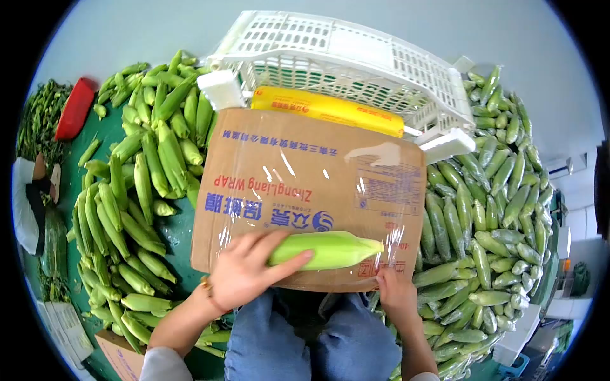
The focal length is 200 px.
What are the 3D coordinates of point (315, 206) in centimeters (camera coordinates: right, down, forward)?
(0.7, 3.0, 36.7)

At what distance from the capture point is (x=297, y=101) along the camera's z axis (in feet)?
1.51

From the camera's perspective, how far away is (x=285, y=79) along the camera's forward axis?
1.547ft

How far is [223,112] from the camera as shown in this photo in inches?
14.43

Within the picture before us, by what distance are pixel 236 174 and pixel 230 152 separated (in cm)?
4.6

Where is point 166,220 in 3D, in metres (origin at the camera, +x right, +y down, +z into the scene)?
(-0.535, 0.112, 0.574)

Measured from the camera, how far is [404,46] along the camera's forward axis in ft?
0.99

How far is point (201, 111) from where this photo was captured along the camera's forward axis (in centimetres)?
56.7

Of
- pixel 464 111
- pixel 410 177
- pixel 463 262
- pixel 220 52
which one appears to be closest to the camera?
pixel 220 52

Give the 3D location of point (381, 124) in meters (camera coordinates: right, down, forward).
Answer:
(0.188, -0.178, 0.481)

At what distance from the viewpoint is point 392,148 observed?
412 mm

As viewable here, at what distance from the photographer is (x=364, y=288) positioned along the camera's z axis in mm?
368

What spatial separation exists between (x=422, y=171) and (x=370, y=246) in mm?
259

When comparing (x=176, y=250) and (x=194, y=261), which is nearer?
(x=194, y=261)

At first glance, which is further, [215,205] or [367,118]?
[367,118]

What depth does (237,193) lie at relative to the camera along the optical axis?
34.4 cm

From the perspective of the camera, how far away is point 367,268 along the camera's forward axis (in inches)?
14.50

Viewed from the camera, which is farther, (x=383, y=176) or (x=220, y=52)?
(x=383, y=176)

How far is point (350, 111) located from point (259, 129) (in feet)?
0.80

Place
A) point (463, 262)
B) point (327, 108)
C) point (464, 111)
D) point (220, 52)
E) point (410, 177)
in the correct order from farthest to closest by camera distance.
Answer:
1. point (463, 262)
2. point (327, 108)
3. point (410, 177)
4. point (464, 111)
5. point (220, 52)

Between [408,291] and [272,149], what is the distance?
14.83 inches

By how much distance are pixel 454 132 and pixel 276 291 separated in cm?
50.0

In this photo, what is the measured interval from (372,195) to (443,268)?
1.494ft
